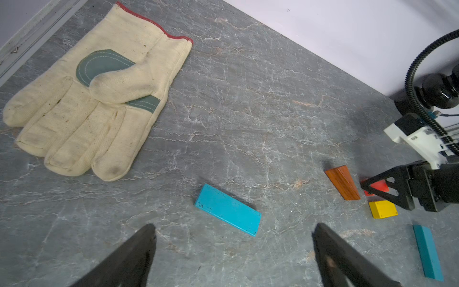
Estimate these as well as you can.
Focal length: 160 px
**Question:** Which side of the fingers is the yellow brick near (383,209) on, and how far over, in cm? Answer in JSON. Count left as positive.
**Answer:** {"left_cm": -29.7}

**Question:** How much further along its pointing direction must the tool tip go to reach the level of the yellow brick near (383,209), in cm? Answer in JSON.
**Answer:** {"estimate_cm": 16.2}

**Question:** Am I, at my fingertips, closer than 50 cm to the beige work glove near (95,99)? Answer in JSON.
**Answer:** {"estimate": true}

